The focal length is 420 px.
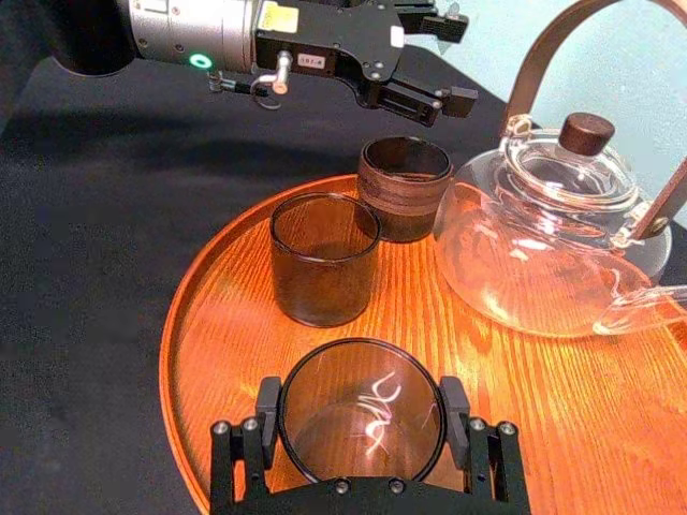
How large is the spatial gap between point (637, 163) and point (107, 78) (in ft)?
2.095

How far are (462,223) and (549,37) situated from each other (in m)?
0.119

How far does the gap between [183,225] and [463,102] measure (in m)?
0.229

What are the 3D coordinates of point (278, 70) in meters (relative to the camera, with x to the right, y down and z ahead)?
(-0.044, -0.127, 0.274)

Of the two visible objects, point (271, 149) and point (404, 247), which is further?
point (271, 149)

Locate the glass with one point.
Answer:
(362, 424)

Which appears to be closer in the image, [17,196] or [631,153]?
[17,196]

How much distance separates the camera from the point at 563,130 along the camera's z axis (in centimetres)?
24.3

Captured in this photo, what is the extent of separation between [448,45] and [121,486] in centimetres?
73.6

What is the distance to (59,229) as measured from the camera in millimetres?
326

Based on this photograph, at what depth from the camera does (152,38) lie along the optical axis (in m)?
0.264

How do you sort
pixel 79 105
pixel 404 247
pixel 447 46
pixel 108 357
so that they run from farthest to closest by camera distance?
pixel 447 46
pixel 79 105
pixel 404 247
pixel 108 357

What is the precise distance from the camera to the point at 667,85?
1.285 ft

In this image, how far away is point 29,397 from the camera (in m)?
0.224

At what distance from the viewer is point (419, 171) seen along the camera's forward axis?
34.7 cm

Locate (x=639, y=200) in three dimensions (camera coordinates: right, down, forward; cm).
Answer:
(15.9, -3.5, 22.8)

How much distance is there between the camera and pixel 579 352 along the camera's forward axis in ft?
0.873

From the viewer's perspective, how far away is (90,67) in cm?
28.0
